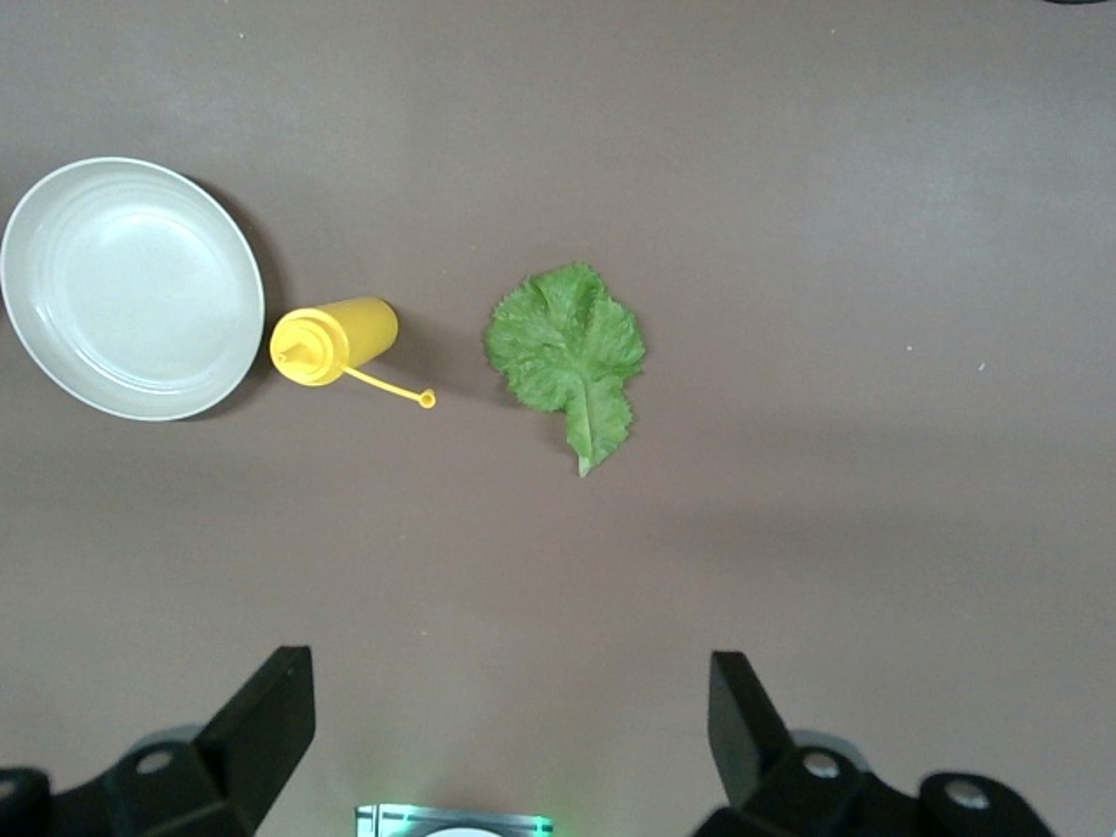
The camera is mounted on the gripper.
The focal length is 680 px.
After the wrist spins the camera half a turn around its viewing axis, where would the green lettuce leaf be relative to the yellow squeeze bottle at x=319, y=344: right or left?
Left.
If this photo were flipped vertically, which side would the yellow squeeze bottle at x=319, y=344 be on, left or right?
Left.
